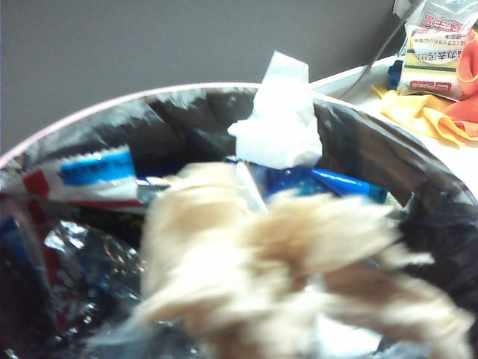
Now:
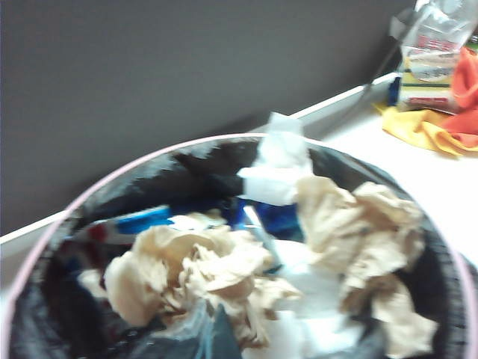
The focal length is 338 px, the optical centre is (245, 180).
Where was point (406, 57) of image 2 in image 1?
[411, 36]
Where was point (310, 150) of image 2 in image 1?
[315, 106]
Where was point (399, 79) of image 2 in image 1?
[399, 62]
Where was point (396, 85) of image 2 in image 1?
[397, 68]
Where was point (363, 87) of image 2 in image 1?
[361, 68]
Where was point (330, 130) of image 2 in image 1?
hidden
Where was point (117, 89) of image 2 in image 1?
[91, 41]
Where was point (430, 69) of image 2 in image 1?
[435, 51]
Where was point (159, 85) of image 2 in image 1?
[140, 42]
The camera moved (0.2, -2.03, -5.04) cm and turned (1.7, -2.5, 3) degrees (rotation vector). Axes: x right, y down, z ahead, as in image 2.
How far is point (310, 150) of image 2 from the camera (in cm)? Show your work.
Match in image 1: (315, 106)
Lens distortion: small
Corrected for the turn = (315, 106) rotated by (-1.7, 2.5, -3) degrees = (326, 112)
Parallax in y = 112 − 150 = -38 px
Pixels from centre = 112 − 180 = -68 px
Depth = (focal length × move down − pixels from centre × move ahead) / parallax = (338 × (-2.03) − (-68) × (-5.04)) / (-38) = (-686.14 − 342.72) / (-38) = -1028.86 / (-38) = 27.1 cm
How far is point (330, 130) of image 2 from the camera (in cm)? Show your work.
Match in image 1: hidden, so can't triangulate
Estimated depth ≈ 73.0 cm
